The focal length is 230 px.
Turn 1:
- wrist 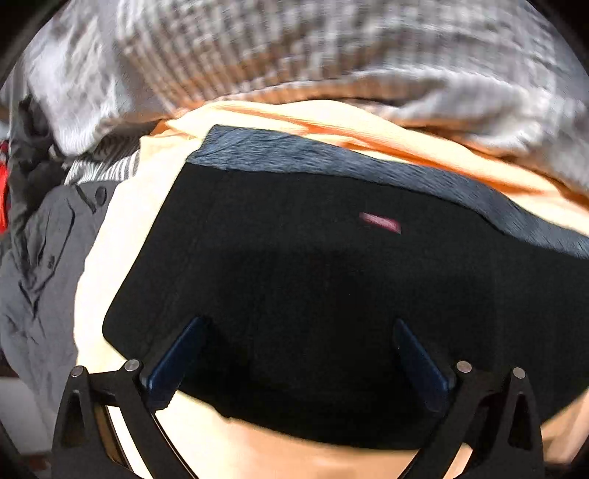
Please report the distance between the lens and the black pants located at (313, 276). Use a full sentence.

The black pants located at (313, 276) appears at a camera distance of 11.7 cm.

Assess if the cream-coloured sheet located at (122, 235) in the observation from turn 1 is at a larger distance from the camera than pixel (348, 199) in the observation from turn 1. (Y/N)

Y.

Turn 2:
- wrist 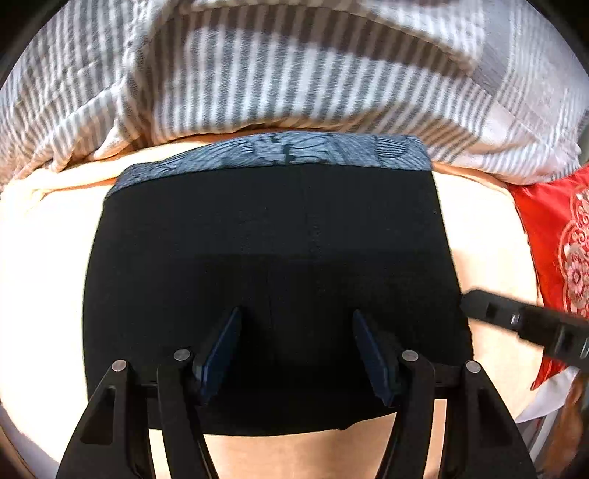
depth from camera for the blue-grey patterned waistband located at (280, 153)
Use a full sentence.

The distance from the camera to the blue-grey patterned waistband located at (280, 153) is 15.4 cm.

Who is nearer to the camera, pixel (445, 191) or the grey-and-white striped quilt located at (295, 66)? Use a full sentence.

In the comparison between pixel (445, 191) and the grey-and-white striped quilt located at (295, 66), the closer to the camera is the grey-and-white striped quilt located at (295, 66).

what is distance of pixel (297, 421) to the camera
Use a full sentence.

Pixel (297, 421) sits 10.2 cm from the camera.

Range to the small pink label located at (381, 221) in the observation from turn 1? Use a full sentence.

The camera is separated from the small pink label located at (381, 221) in the observation from turn 1 by 12.4 cm.

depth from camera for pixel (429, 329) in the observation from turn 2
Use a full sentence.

Pixel (429, 329) in the observation from turn 2 lies at roughly 12.0 cm from the camera.

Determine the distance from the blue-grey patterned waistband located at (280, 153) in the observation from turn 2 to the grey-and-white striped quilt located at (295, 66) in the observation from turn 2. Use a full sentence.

The blue-grey patterned waistband located at (280, 153) in the observation from turn 2 and the grey-and-white striped quilt located at (295, 66) in the observation from turn 2 sit about 7.9 cm from each other.

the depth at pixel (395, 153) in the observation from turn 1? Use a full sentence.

Looking through the camera, pixel (395, 153) in the observation from turn 1 is about 15.7 cm away.

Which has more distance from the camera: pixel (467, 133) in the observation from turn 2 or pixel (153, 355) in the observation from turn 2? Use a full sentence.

Between pixel (467, 133) in the observation from turn 2 and pixel (153, 355) in the observation from turn 2, the one that lies farther from the camera is pixel (467, 133) in the observation from turn 2.

